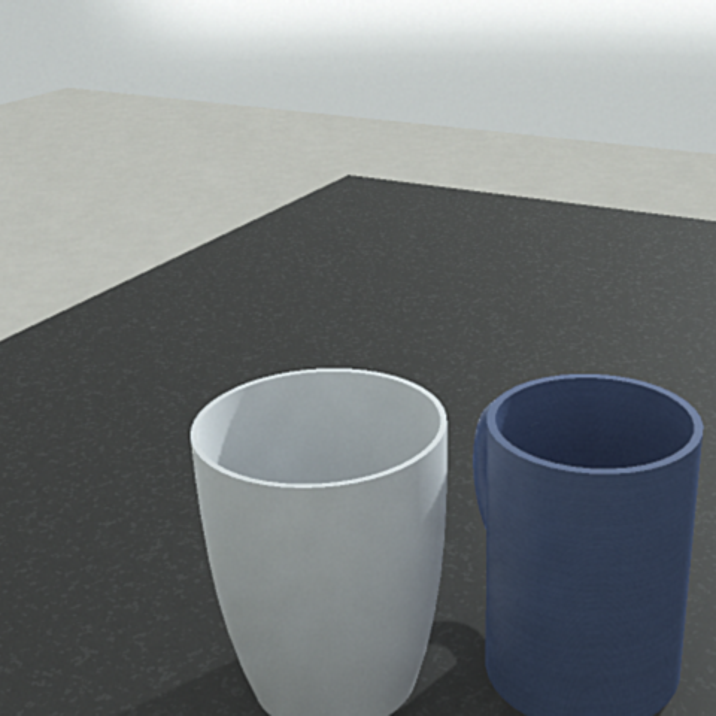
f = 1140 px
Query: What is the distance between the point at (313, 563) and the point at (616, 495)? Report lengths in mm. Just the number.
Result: 102
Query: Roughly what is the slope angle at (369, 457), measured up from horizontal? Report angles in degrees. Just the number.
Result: 87
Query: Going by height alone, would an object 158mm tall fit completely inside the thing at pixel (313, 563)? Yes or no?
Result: no
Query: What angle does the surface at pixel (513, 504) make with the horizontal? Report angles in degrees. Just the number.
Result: 90
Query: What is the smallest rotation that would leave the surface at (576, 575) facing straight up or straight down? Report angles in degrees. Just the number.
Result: 90
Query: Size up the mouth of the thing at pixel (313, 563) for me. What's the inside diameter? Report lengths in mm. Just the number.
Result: 85
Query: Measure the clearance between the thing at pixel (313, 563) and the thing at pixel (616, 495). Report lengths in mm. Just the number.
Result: 15
